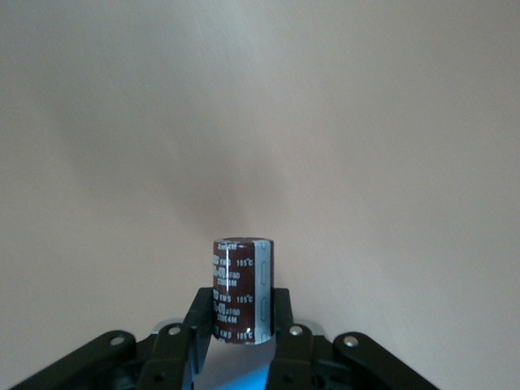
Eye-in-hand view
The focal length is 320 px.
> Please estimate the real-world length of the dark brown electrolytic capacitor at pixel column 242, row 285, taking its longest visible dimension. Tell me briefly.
I'd say 0.045m.
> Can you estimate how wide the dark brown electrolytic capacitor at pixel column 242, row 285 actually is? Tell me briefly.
I'd estimate 0.026m.
